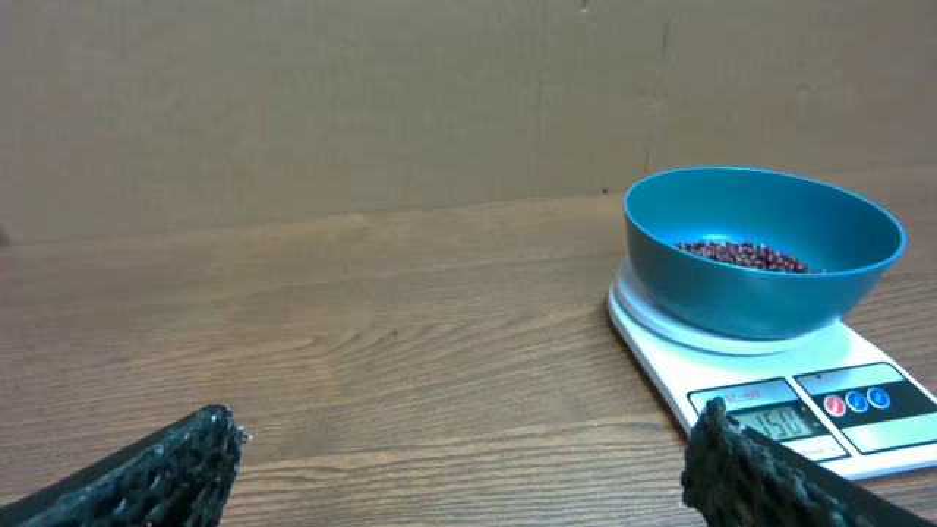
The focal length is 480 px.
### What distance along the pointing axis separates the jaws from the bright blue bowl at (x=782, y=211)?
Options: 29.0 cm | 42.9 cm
29.0 cm

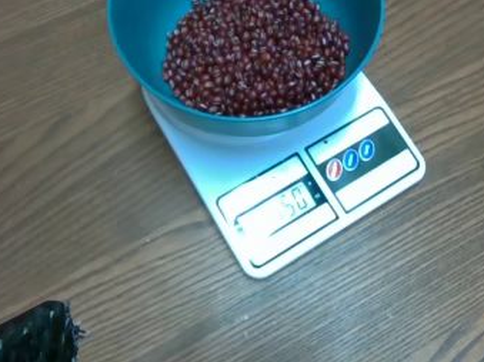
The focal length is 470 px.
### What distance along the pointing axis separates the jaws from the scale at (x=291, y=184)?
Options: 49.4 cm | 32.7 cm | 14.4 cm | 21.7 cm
21.7 cm

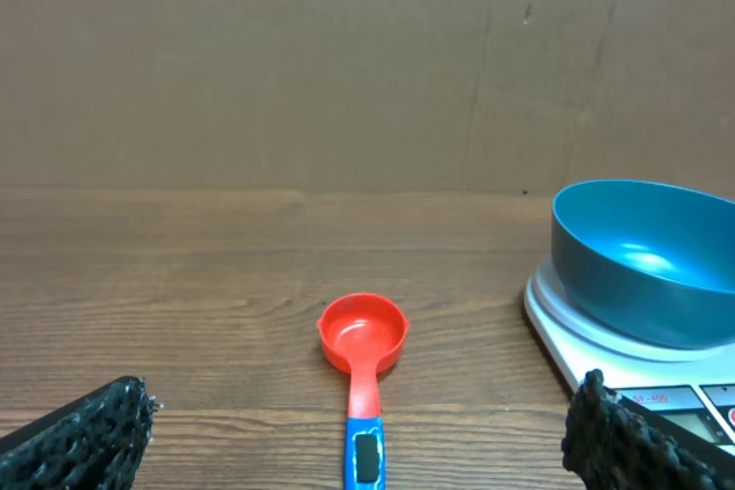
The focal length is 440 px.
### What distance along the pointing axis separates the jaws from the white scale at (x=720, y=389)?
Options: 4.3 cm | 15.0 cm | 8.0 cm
15.0 cm

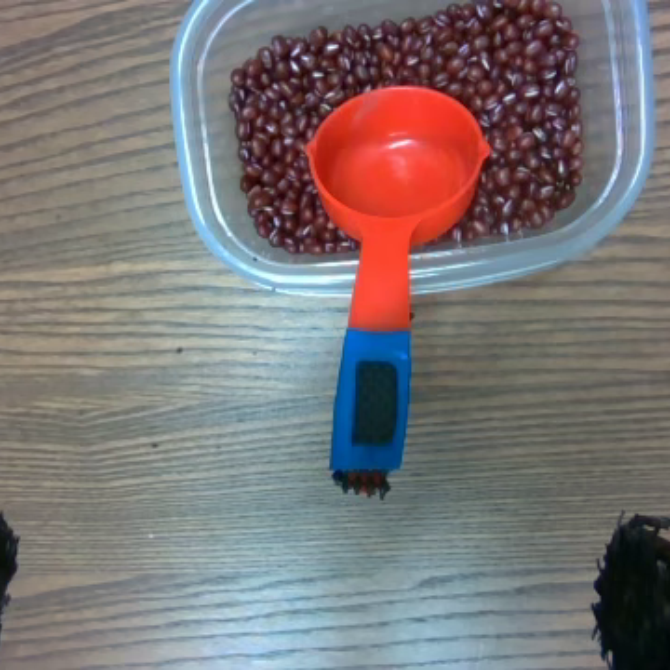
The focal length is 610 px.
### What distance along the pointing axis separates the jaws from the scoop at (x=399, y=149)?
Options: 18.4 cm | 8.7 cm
18.4 cm

